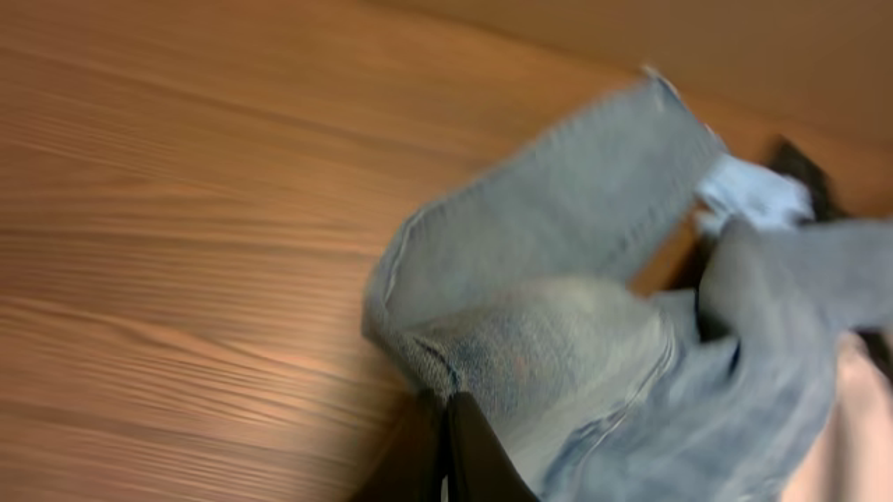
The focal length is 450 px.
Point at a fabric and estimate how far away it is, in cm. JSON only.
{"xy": [656, 398], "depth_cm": 37.5}
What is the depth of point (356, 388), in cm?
37.3
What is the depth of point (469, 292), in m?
0.403
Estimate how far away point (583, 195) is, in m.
0.438
